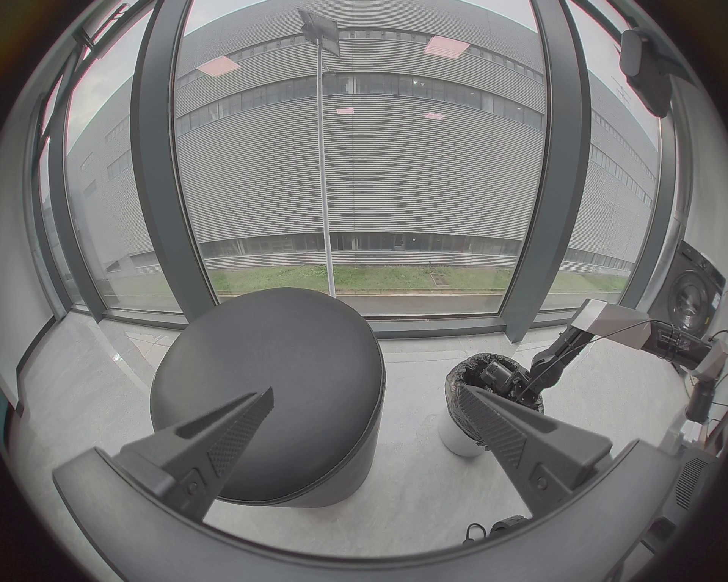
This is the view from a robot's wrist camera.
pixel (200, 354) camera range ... 18.6 centimetres
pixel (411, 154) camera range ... 52.3 centimetres
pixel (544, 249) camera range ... 58.0 centimetres
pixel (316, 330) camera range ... 23.1 centimetres
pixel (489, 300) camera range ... 83.4 centimetres
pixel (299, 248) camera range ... 67.8 centimetres
